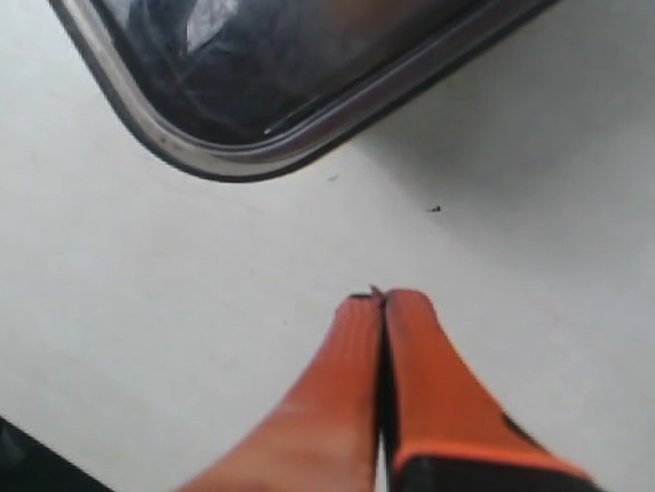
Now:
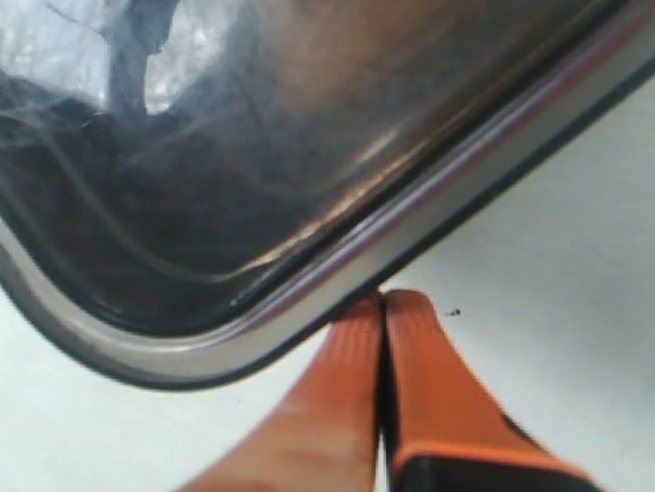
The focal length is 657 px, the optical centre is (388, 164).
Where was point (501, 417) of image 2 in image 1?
on the gripper
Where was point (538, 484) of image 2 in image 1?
on the gripper
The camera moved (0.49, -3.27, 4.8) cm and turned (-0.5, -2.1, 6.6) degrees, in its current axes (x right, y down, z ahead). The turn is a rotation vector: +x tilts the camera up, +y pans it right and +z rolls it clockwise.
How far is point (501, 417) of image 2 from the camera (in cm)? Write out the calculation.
Match in image 1: it moves with the camera, so can't triangulate
Depth ≈ 7.8 cm
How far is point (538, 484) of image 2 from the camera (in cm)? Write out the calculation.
Match in image 1: it moves with the camera, so can't triangulate
Depth ≈ 6.3 cm
